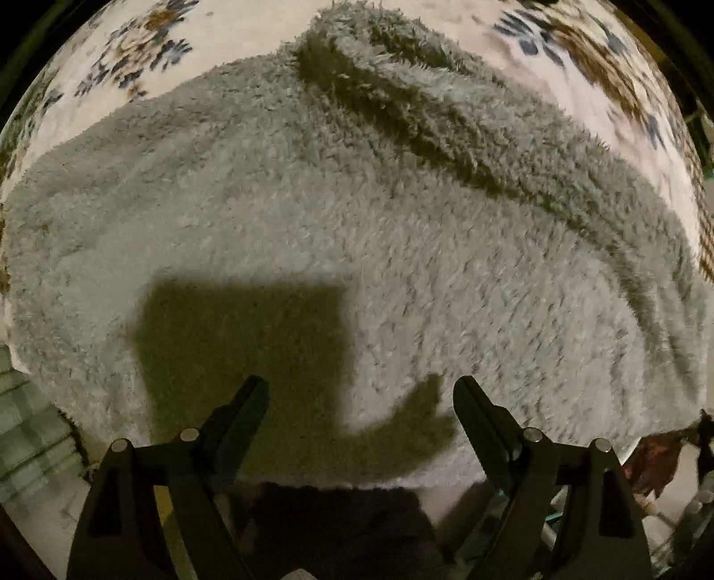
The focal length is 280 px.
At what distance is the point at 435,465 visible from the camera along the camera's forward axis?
12.1 centimetres

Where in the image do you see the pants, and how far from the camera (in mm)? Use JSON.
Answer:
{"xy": [357, 214], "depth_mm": 108}

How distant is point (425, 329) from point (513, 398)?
6.2 centimetres

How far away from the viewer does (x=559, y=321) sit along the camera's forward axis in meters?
0.11

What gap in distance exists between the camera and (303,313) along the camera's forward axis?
0.375 ft

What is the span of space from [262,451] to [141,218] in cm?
13.7

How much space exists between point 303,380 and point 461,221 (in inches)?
3.81

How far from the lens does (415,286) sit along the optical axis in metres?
0.11

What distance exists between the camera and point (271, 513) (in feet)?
0.40

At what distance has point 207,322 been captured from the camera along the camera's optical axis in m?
0.11

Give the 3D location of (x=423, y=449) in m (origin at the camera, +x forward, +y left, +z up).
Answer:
(0.120, -0.031, -0.071)

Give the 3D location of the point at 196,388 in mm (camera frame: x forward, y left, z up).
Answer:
(116, 82, -42)

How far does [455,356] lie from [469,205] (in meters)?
0.07

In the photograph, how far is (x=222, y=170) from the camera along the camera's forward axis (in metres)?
0.10

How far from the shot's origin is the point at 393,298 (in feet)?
0.36

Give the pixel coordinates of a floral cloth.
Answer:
(134, 49)
